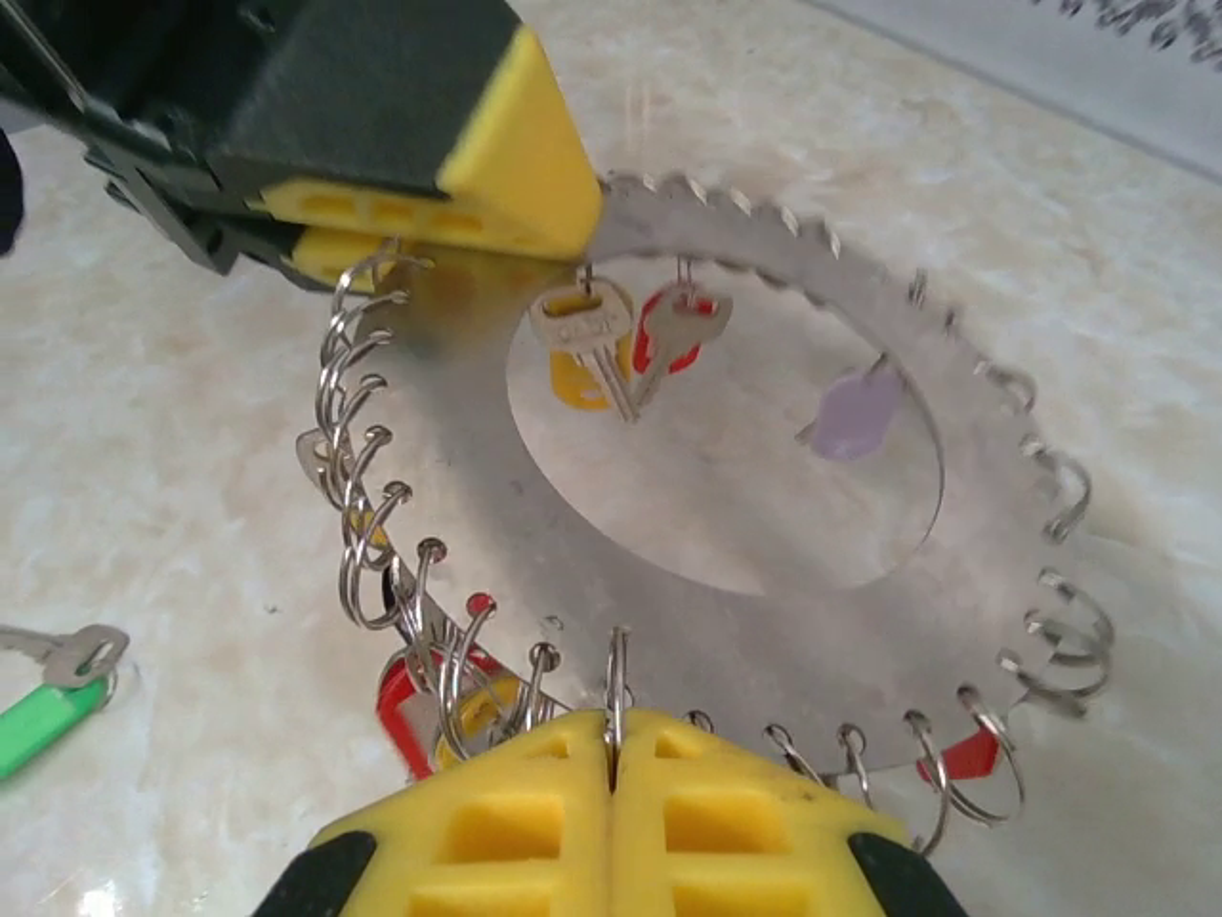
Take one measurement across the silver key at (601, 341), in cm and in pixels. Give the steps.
True size ≈ 1.6 cm
Opposite edges: (581, 363), (631, 311)
Size in pixels = √((631 - 581)² + (363 - 311)²) = 72 px
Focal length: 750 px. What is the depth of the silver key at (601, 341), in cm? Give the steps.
Distance from the camera = focal length · true size / size in pixels = 750 · 1.6 / 72 = 16.7 cm
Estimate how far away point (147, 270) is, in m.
0.398
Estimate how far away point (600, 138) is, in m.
0.465
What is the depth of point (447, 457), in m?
0.124
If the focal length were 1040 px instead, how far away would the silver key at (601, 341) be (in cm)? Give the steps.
Distance from the camera = focal length · true size / size in pixels = 1040 · 1.6 / 72 = 23.1 cm
